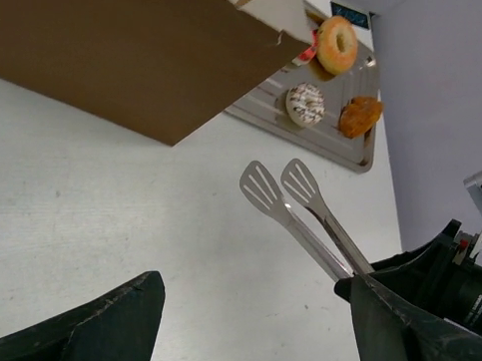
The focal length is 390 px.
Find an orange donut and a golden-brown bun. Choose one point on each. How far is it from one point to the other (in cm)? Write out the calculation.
Orange donut: pixel (336, 43), depth: about 66.9 cm
Golden-brown bun: pixel (361, 115), depth: about 70.6 cm
Difference across the image: about 12.4 cm
Depth difference = 70.6 - 66.9 = 3.7 cm
Total distance = sqrt(difference across the image^2 + depth difference^2) = sqrt(12.4^2 + 3.7^2) = 12.9 cm
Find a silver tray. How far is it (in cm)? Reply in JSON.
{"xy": [355, 157], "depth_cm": 72.5}
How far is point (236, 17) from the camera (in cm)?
27.3
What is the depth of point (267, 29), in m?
0.28
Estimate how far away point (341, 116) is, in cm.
71.1
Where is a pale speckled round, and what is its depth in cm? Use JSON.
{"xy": [306, 104], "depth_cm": 62.1}
